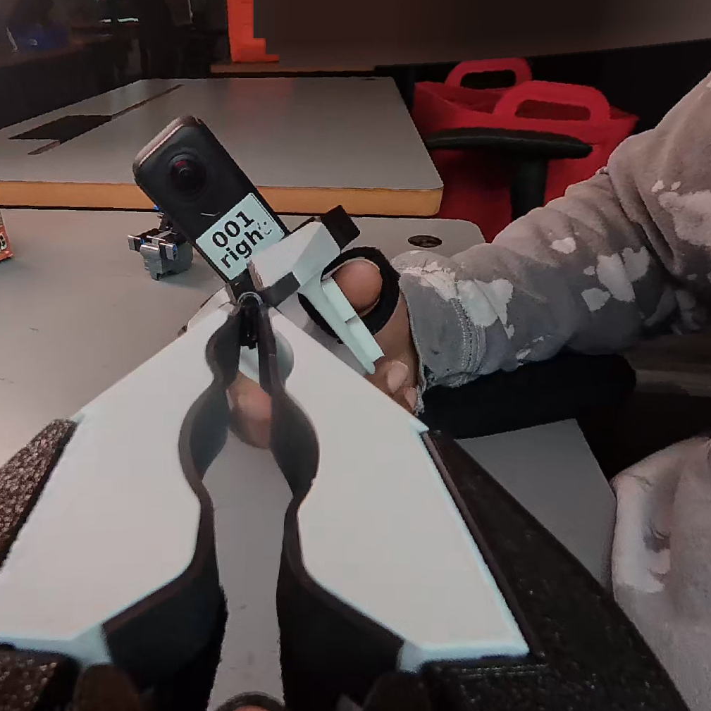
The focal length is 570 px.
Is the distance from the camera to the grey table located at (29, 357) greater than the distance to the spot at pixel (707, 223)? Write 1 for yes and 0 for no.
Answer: 1
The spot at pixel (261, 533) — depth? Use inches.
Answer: The spot at pixel (261, 533) sits about 10.9in away.
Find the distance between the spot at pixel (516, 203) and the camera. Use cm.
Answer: The depth is 98.1cm.
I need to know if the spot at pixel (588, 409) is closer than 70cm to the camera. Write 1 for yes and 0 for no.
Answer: 1
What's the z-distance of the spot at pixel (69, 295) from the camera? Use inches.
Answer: Close to 18.9in.
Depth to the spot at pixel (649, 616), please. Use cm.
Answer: It's roughly 24.5cm from the lens.
